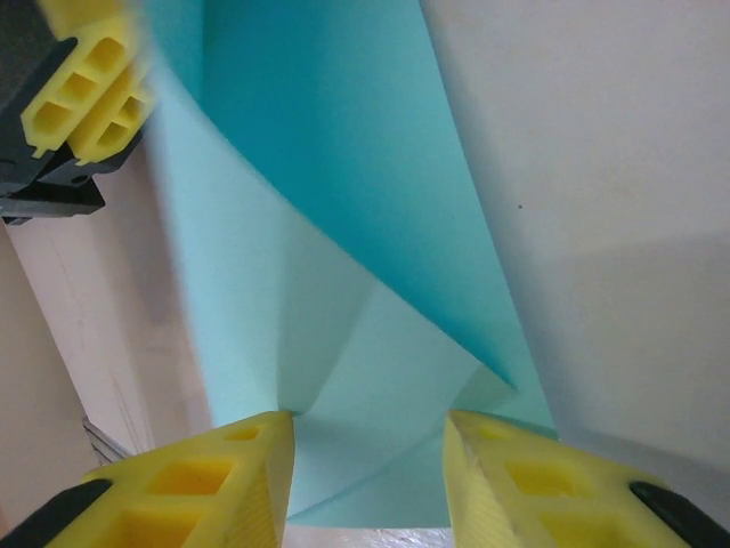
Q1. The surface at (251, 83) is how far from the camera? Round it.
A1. about 13 cm

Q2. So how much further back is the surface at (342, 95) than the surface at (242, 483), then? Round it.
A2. about 4 cm

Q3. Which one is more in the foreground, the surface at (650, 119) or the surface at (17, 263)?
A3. the surface at (650, 119)

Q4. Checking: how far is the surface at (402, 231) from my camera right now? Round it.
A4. about 11 cm

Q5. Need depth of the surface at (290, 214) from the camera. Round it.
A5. about 12 cm

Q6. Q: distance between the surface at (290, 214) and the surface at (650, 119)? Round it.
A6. about 8 cm

